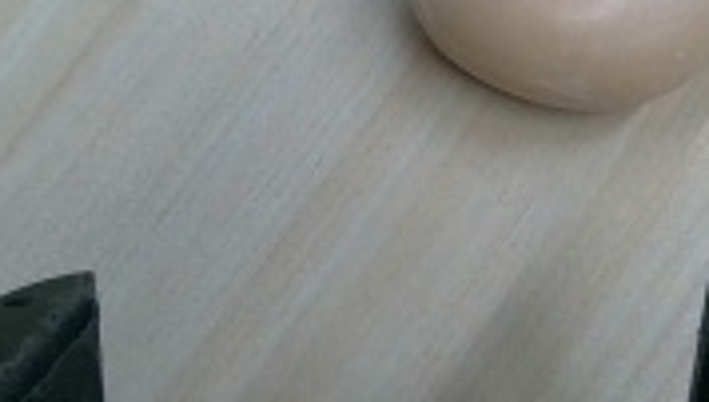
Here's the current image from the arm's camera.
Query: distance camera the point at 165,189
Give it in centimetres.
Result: 14.4
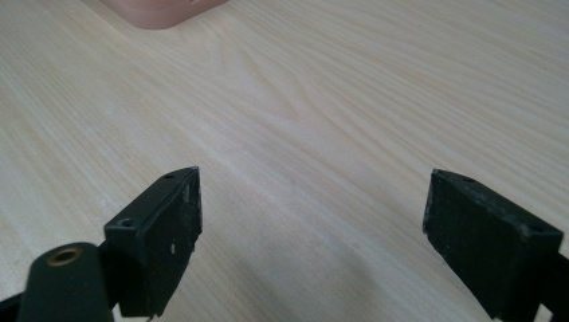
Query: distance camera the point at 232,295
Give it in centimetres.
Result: 11.4
